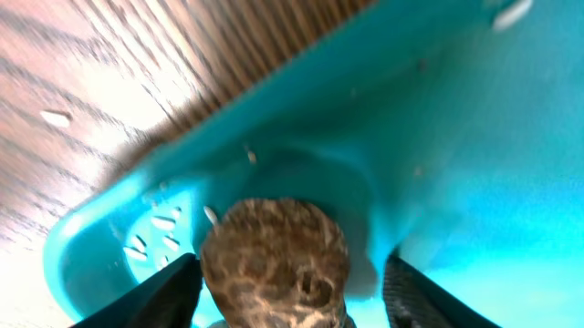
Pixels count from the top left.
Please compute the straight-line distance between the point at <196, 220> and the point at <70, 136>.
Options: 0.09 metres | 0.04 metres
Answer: 0.04 metres
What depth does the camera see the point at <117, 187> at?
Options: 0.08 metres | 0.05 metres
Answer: 0.08 metres
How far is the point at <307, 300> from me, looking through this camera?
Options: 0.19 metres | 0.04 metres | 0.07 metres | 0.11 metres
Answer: 0.07 metres
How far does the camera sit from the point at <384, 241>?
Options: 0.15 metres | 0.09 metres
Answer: 0.09 metres
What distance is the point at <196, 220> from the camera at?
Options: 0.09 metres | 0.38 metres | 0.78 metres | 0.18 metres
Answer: 0.09 metres
